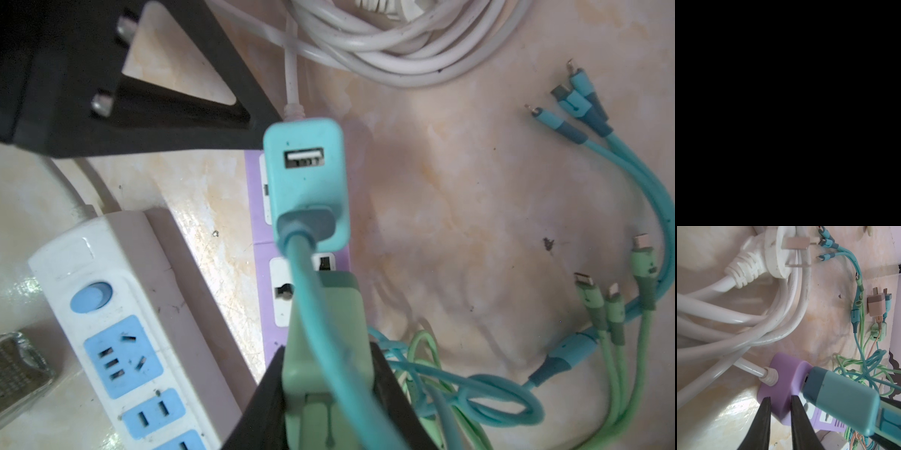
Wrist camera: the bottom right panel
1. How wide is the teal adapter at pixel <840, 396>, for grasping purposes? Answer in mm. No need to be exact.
27
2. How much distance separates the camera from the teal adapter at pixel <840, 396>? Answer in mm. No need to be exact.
86
